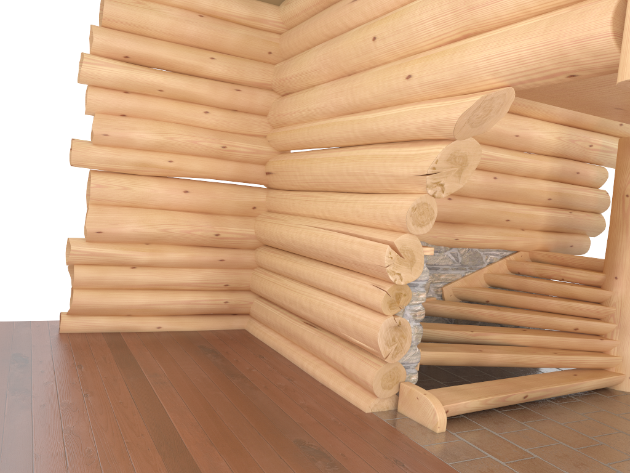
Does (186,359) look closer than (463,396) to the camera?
No

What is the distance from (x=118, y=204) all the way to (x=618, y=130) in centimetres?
700

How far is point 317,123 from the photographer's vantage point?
6201mm

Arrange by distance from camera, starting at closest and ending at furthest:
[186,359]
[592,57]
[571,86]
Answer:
[592,57]
[571,86]
[186,359]

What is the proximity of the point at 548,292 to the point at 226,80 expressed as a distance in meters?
4.87

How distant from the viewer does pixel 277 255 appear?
22.8 feet

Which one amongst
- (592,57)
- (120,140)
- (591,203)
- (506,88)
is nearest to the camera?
(592,57)

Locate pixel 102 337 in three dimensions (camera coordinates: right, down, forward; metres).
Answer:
(-2.52, 1.20, 6.47)

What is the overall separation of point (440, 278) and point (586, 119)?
3.15 m

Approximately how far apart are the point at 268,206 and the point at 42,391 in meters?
3.68

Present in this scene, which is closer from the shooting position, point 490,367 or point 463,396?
point 463,396

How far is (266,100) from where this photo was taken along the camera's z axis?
23.8 feet

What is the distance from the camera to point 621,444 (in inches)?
184

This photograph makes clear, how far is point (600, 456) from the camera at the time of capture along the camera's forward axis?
173 inches

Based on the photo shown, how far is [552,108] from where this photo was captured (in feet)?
23.5

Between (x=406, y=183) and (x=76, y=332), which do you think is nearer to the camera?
(x=406, y=183)

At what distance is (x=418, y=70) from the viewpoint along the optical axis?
4.52 m

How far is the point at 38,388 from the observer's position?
473 centimetres

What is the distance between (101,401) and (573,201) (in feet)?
21.1

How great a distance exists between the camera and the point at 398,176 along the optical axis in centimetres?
482

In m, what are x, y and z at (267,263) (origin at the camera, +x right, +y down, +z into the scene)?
(-0.62, 0.35, 7.11)

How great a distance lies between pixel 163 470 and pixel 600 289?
17.3 feet

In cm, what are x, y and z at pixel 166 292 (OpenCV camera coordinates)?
(-192, 72, 706)
